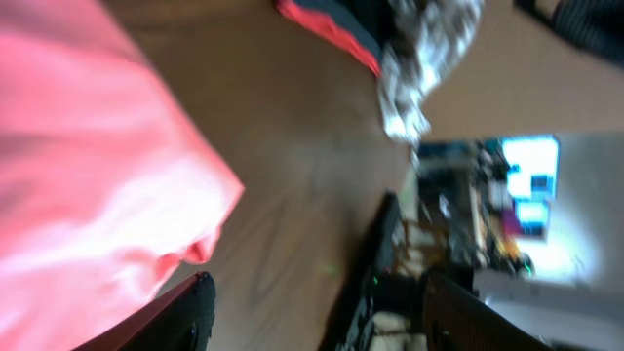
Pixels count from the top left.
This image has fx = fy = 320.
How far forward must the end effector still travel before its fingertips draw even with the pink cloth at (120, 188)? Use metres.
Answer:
Close to 0.061 metres.
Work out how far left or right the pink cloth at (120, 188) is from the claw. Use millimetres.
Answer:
92 millimetres to the left, approximately.
